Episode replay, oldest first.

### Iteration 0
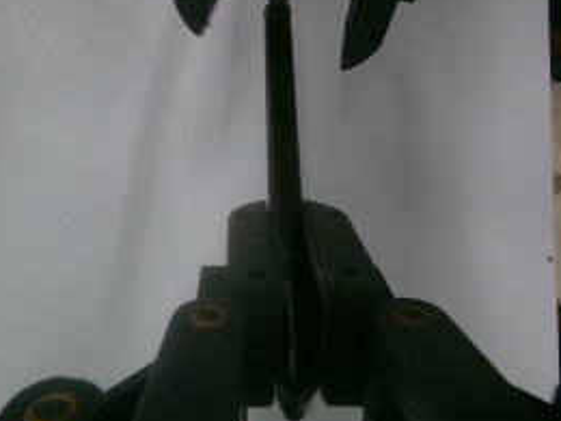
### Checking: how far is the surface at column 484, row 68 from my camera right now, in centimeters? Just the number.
20.6


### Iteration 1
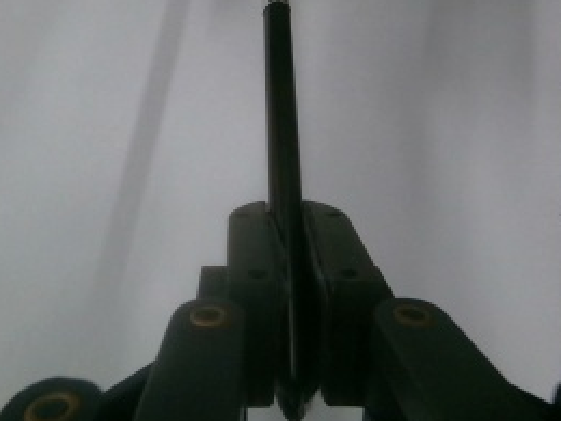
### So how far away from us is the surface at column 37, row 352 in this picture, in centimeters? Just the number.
14.2

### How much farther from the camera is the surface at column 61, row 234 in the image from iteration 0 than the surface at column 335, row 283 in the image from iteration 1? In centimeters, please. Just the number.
7.5

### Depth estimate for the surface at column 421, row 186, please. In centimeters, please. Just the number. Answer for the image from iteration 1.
18.9

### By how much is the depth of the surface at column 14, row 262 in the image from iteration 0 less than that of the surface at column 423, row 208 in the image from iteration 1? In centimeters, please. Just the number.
3.8

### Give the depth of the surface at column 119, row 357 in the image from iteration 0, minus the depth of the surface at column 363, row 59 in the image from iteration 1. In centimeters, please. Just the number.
-5.5

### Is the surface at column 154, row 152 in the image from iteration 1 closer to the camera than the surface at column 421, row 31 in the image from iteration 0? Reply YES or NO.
YES

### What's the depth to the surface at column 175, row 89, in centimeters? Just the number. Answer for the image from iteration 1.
17.9

